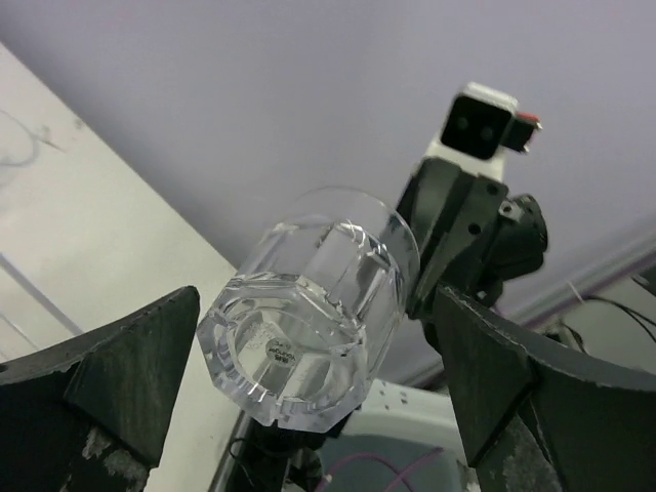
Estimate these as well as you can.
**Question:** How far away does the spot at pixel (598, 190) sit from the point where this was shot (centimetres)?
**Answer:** 63.7

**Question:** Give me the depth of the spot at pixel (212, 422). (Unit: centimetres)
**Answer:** 48.7

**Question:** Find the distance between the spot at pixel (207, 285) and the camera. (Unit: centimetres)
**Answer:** 63.0

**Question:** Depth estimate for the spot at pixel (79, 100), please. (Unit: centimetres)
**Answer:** 67.1

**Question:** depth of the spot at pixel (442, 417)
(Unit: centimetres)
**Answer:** 48.6

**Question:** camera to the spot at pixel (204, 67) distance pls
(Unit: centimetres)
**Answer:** 63.3

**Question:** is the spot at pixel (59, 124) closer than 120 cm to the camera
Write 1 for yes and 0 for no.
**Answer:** 1

